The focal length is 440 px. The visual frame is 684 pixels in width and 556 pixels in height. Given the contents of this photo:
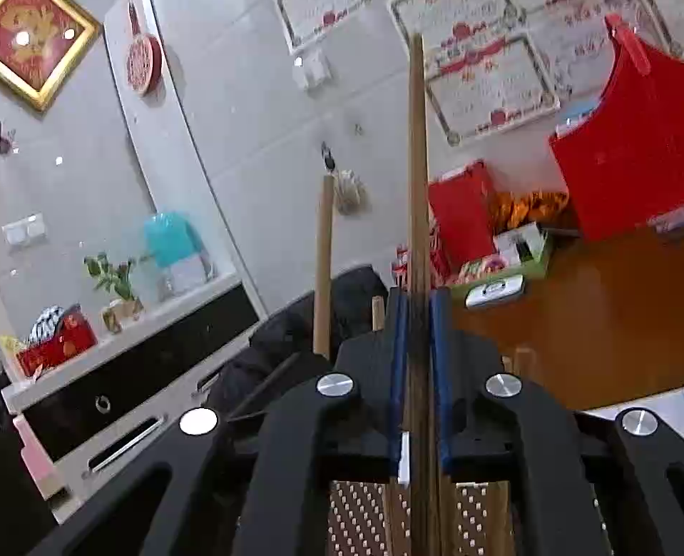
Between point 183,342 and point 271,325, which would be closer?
point 271,325

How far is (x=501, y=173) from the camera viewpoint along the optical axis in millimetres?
930

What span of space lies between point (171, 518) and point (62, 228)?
1.573m

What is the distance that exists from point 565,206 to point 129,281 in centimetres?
127.5

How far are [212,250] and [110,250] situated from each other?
1.224 feet

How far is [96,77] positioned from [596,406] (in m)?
1.892

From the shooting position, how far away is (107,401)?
1.042 metres

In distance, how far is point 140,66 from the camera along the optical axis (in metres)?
1.327

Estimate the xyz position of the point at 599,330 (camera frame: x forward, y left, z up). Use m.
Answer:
(0.454, -0.295, -0.074)

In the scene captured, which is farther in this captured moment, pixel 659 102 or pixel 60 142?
pixel 60 142

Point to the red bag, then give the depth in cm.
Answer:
[668, 162], 56.7 cm

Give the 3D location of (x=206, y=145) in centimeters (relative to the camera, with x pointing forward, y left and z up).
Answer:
(139.1, 46.8, 42.3)

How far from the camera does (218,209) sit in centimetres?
146.3

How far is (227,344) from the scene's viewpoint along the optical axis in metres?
1.396

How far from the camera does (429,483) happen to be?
0.369ft

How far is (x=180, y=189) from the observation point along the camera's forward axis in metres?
1.509

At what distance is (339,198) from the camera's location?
1187 mm

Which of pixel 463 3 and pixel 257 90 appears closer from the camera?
pixel 463 3
